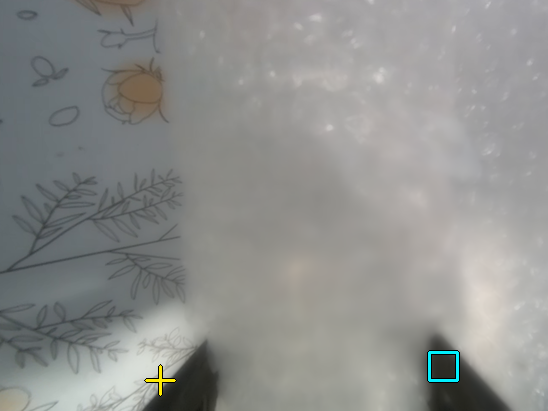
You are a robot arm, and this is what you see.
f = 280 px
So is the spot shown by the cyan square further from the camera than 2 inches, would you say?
Yep
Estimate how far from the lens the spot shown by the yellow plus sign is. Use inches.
4.9 inches
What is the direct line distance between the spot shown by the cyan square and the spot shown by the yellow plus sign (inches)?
4.2 inches
